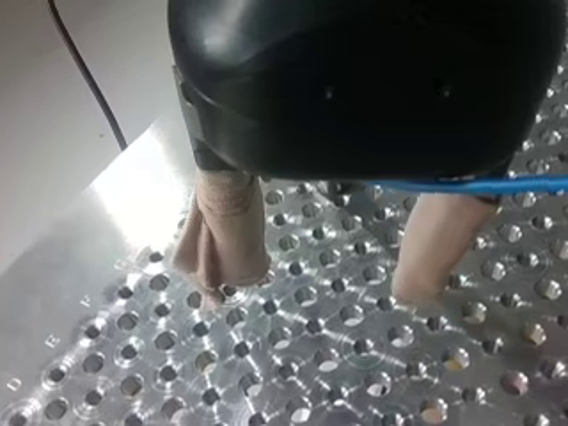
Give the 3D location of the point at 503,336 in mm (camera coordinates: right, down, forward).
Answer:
(76, 43, 183)

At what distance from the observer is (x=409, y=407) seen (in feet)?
0.568

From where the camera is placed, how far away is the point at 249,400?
0.185 m

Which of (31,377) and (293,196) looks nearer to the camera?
(31,377)

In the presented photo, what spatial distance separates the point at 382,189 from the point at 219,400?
112mm

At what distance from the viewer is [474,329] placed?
0.186m

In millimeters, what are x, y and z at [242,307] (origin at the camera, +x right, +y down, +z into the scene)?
(-16, 37, 210)

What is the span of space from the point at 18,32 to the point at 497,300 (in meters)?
1.970

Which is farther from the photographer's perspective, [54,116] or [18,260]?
[54,116]

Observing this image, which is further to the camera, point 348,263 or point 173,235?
point 173,235

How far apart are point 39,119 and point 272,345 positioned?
146.2 centimetres

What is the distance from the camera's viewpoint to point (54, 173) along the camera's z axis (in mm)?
1327

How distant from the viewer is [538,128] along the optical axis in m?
0.244

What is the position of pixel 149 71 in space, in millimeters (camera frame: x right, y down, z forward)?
(-377, -398, 1557)

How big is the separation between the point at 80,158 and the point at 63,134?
12.7cm

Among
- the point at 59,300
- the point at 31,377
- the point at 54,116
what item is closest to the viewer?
the point at 31,377

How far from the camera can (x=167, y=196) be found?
25.8cm

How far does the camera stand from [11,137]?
4.742 ft

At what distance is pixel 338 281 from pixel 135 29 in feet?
5.571

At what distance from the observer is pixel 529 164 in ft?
0.761

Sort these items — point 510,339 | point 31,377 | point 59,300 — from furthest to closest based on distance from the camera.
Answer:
point 59,300, point 31,377, point 510,339

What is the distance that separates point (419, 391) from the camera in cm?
17.6

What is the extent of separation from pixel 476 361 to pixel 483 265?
40 mm
